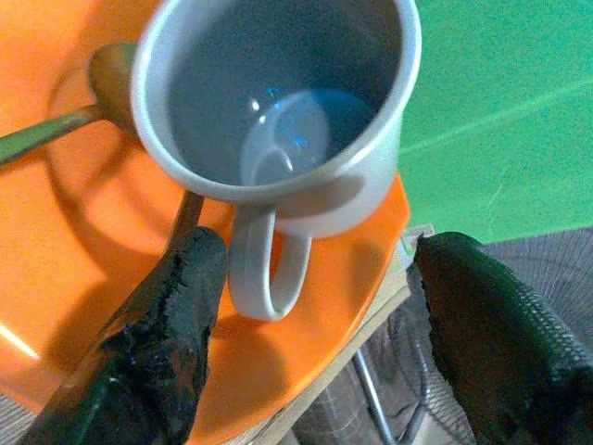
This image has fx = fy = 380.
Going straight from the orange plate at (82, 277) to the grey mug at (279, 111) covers 9.7 cm.
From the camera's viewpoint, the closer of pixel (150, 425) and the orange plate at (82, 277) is pixel (150, 425).
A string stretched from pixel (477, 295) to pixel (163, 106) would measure 10.2 cm.
